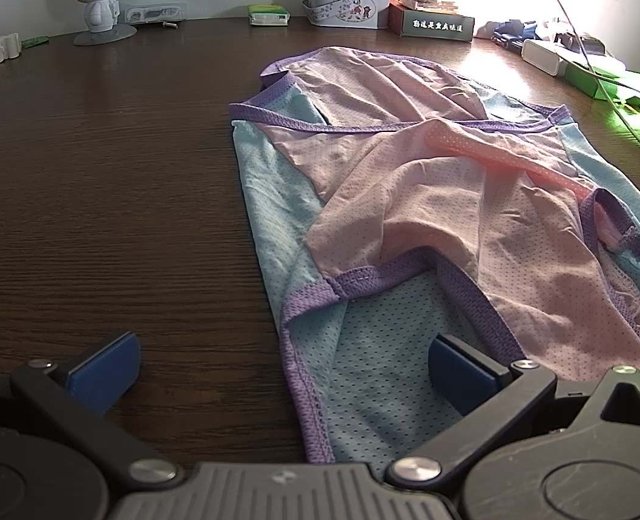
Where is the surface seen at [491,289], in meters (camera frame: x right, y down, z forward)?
(0.073, 0.013, 0.184)

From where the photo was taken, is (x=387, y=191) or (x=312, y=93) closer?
(x=387, y=191)

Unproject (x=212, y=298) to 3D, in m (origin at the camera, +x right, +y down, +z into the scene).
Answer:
(-0.043, 0.016, 0.179)

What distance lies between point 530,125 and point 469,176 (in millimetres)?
123

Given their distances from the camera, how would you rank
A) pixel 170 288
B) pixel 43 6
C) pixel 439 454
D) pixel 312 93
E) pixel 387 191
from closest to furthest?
1. pixel 439 454
2. pixel 170 288
3. pixel 387 191
4. pixel 312 93
5. pixel 43 6

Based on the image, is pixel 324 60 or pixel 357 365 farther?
pixel 324 60

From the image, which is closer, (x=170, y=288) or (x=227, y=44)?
(x=170, y=288)

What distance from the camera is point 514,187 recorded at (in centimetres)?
23.5

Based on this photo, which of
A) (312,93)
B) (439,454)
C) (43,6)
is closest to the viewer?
(439,454)

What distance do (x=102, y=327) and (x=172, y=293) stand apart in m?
0.03

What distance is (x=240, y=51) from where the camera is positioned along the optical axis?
1.412ft

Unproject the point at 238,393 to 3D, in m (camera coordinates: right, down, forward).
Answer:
(-0.027, 0.046, 0.147)

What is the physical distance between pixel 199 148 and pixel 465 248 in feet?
0.57

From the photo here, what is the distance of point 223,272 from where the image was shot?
0.625ft

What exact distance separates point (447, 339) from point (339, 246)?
0.214 ft

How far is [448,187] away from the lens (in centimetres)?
23.4

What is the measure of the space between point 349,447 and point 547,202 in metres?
0.17

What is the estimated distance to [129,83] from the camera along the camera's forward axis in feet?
1.17

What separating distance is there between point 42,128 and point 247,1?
398 millimetres

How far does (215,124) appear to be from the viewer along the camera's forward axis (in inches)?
11.64

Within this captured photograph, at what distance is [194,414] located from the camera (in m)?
0.14

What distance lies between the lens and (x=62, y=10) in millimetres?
508

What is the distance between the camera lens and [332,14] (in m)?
0.52
